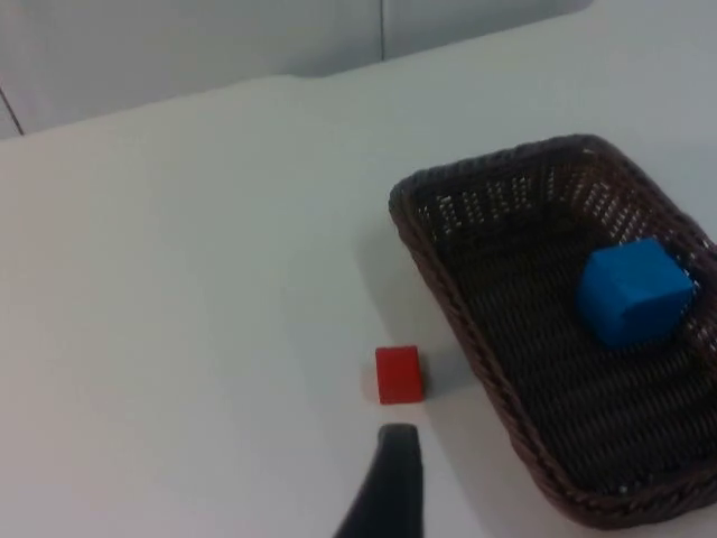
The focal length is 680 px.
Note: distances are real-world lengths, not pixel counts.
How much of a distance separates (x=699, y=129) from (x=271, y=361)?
46.8 centimetres

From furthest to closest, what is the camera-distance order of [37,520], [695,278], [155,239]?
[155,239] → [695,278] → [37,520]

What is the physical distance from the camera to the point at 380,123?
0.69m

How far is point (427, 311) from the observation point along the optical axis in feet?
1.72

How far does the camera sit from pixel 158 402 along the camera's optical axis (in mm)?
478

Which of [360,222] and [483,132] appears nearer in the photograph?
[360,222]

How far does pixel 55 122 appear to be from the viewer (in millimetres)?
704

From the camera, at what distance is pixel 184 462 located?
44.6cm

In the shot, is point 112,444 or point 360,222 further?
point 360,222

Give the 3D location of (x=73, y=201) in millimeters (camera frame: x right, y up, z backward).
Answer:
(-263, 73, -629)

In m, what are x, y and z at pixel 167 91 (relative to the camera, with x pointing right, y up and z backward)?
(-0.205, 0.199, -0.725)

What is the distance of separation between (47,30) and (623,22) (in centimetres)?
62.1

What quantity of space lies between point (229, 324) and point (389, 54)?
0.43 meters

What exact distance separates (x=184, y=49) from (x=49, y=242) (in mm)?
244

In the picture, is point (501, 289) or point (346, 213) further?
point (346, 213)

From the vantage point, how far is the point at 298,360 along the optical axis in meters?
0.50

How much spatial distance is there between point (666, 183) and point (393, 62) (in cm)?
32.3

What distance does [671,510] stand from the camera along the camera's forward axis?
347 mm

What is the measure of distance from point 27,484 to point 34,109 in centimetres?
40.2

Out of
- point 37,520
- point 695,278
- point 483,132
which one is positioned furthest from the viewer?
point 483,132

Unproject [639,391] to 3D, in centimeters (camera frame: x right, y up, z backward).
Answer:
(18.3, -7.3, -45.9)

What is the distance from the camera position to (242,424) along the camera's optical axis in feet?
1.52

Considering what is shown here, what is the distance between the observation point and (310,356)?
1.634 ft
